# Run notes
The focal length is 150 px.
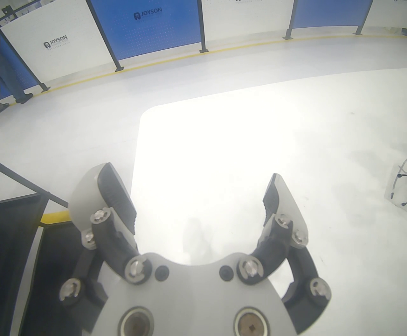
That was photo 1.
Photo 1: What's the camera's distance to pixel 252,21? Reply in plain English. Somewhere near 225.9 centimeters.
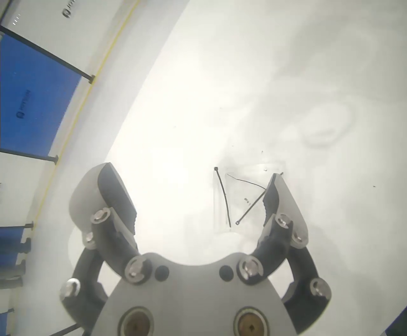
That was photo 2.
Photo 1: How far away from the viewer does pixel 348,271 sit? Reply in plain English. Its depth is about 17.7 centimeters.
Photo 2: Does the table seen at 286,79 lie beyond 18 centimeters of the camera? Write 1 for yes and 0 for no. 1
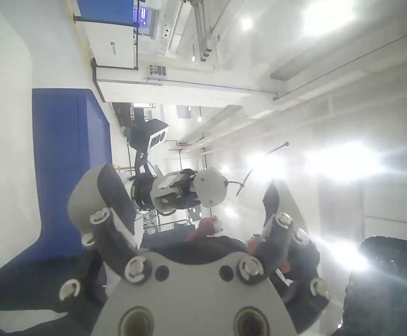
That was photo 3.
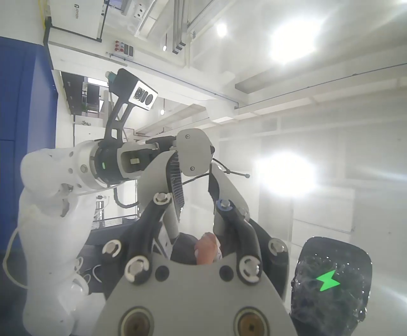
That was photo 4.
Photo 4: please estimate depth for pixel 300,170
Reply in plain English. 550.0 centimeters.
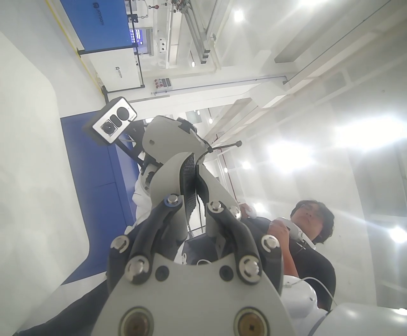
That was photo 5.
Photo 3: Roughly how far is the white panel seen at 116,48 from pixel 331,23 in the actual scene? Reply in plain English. About 565.7 centimeters, straight-line.
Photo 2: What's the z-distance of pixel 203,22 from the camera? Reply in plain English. I'd say 33.5 centimeters.
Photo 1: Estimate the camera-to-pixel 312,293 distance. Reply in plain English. It's about 5.8 centimeters away.
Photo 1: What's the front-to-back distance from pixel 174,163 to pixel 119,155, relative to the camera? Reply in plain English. 110.1 centimeters farther.
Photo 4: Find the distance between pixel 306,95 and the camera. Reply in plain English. 464.0 centimeters from the camera.
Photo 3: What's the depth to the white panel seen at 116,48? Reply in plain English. Around 331.3 centimeters.
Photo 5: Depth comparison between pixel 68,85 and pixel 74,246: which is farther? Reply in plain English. My answer is pixel 68,85.
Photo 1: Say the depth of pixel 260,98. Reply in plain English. Close to 40.8 centimeters.
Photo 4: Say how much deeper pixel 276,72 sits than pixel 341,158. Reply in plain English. Roughly 95.2 centimeters.
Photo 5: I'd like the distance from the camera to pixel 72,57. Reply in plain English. Its depth is about 239.8 centimeters.
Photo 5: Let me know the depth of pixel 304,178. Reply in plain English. It's roughly 609.2 centimeters from the lens.
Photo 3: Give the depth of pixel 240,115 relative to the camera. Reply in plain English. It's 737.6 centimeters away.
